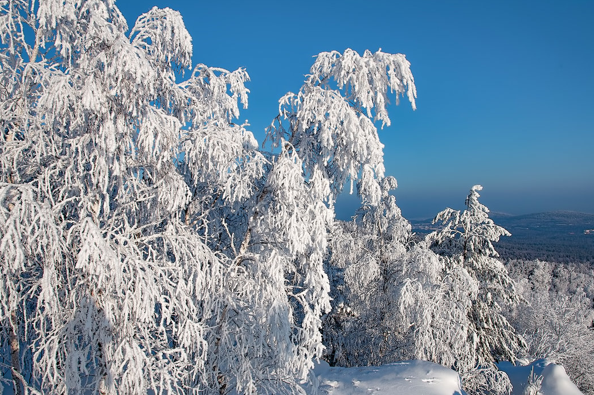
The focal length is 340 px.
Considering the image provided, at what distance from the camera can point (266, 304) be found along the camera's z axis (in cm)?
492

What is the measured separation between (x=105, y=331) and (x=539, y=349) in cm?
2089

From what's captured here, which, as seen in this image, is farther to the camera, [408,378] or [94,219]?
[408,378]

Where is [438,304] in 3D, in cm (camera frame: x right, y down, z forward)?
(416, 314, 953)

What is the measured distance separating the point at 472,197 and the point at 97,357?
11.2 metres

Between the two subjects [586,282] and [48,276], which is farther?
[586,282]

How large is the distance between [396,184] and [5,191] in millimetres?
13024

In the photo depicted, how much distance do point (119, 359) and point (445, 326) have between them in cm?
873

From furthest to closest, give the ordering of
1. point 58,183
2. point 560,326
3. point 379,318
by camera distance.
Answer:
point 560,326
point 379,318
point 58,183

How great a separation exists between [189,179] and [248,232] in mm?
1513

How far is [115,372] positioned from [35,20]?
4492mm

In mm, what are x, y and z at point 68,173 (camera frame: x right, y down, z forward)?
(-2529, -257, 3863)

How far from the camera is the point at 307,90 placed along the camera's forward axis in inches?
199

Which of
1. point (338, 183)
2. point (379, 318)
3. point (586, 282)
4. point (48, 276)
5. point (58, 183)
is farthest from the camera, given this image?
point (586, 282)

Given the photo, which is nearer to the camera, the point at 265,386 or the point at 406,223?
the point at 265,386

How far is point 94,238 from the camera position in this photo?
137 inches

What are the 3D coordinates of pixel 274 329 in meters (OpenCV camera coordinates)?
(-0.31, 1.92, 4.81)

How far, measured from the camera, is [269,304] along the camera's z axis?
491 centimetres

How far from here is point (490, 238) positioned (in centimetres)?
1051

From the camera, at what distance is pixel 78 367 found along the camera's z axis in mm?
4055

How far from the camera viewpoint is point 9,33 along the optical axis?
14.6ft

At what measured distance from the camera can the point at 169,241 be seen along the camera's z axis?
4329 millimetres

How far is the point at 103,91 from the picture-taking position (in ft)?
12.3
